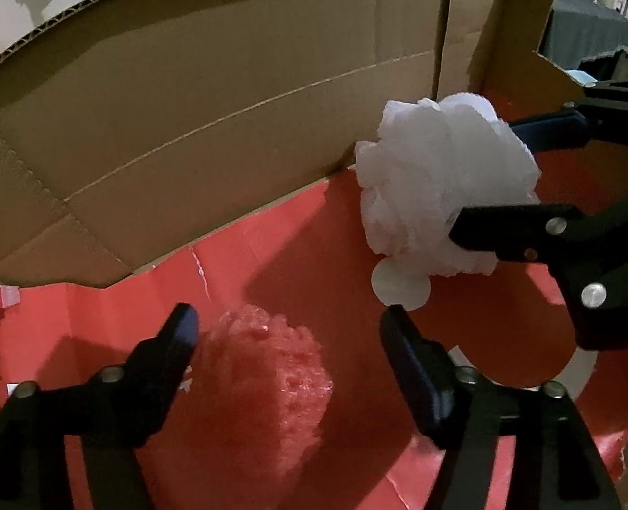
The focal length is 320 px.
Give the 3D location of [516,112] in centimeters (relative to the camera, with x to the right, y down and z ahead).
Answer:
(15.1, -9.9, 18.4)

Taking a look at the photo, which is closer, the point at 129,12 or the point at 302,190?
the point at 129,12

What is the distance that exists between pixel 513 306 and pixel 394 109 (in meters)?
0.119

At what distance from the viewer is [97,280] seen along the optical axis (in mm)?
152

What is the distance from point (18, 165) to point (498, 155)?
0.188 metres

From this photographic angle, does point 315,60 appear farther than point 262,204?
No

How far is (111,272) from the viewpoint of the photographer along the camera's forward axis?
15.4 cm

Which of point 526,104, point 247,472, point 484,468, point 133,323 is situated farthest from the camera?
point 526,104

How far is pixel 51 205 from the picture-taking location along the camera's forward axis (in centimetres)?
10.3

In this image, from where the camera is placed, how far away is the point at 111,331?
146mm

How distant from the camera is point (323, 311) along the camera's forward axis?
0.499 feet

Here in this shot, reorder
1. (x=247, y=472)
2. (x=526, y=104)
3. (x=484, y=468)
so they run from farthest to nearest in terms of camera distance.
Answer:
(x=526, y=104) > (x=247, y=472) > (x=484, y=468)

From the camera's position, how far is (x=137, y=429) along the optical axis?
6.2 centimetres

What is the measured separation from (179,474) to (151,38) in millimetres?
179

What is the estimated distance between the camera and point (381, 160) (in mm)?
134

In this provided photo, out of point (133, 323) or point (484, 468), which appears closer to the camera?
point (484, 468)

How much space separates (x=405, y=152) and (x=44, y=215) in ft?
0.519

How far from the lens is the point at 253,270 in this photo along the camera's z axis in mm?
163

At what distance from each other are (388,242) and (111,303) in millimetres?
150

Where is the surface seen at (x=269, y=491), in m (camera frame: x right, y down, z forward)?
(-0.017, 0.105, 0.112)

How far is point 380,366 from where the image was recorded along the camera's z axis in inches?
5.45

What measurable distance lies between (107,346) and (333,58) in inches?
7.11

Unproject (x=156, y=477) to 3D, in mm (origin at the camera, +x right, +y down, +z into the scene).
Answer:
(-70, 108, 111)
